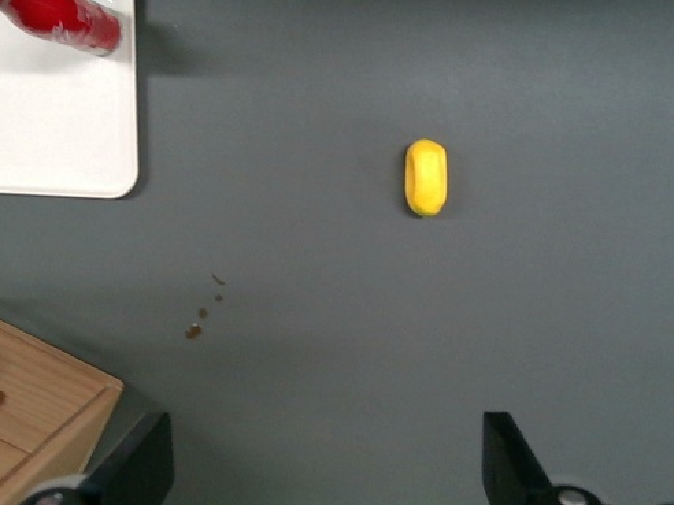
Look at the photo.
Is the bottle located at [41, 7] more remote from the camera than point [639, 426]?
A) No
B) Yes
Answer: A
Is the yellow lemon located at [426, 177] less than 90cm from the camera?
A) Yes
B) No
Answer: A
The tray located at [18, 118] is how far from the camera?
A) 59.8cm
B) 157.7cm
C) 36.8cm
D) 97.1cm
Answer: A
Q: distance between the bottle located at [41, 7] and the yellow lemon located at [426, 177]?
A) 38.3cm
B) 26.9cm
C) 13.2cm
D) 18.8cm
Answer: A
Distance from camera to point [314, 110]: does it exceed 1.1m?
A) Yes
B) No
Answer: B
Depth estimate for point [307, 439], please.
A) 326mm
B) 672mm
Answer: B
